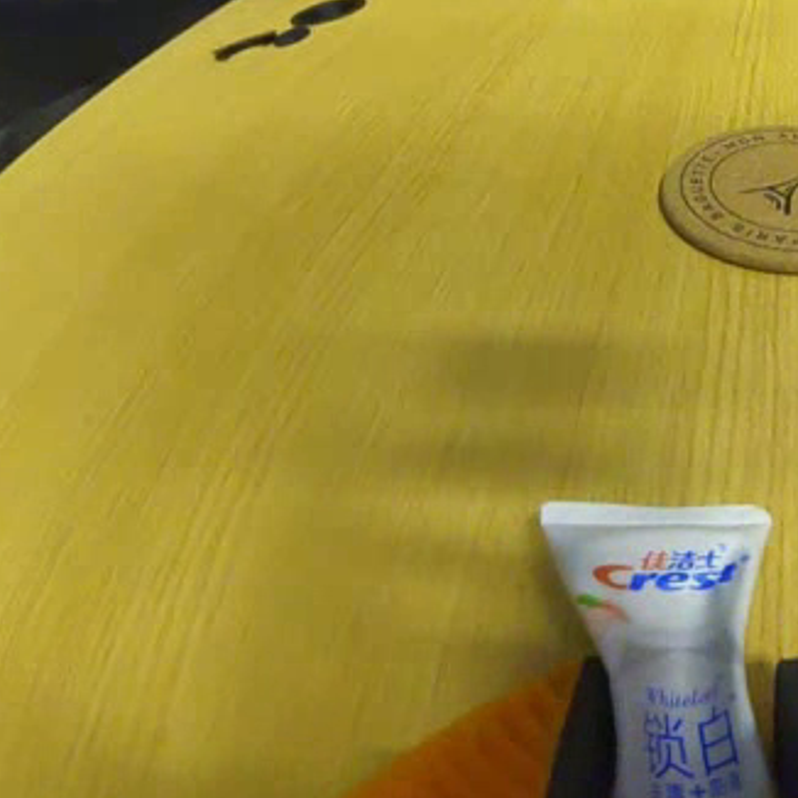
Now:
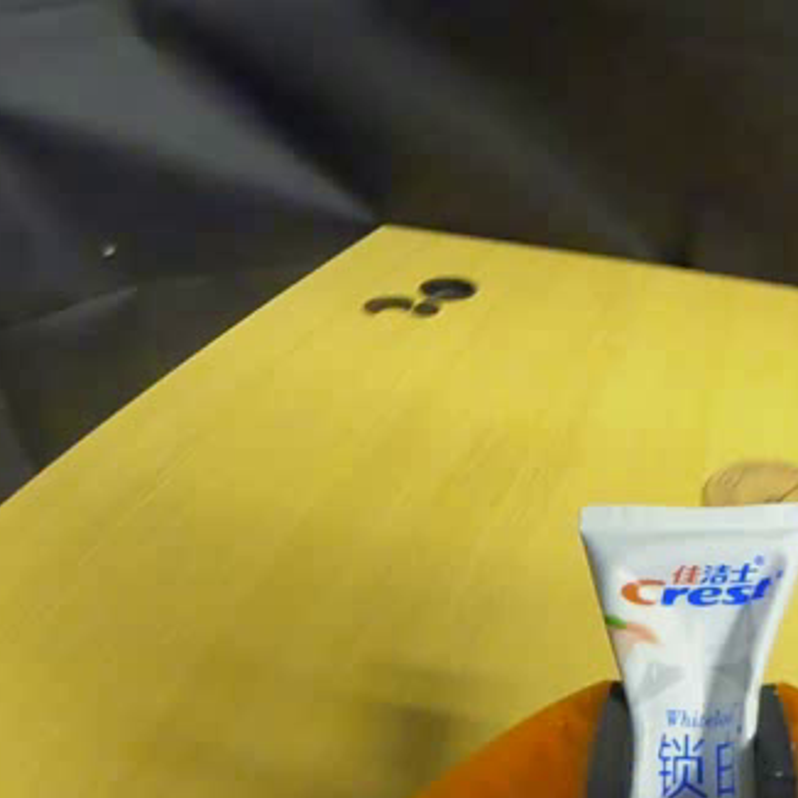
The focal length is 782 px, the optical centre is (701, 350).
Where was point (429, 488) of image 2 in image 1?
[258, 268]
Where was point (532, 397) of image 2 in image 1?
[429, 117]
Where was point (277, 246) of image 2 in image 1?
[153, 32]
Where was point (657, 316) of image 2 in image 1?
[619, 2]
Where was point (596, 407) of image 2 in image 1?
[522, 113]
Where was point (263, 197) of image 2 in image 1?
out of view
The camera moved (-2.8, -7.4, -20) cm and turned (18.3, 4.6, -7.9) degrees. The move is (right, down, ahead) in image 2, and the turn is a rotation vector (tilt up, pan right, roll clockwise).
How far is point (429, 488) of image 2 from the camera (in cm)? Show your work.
Same point in image 1: (258, 268)
Lens distortion: too large to triangulate
Depth by eye ≈ 46.3 cm
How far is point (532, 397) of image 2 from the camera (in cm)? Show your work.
Same point in image 1: (429, 117)
Lens distortion: too large to triangulate
Depth by eye ≈ 57.6 cm
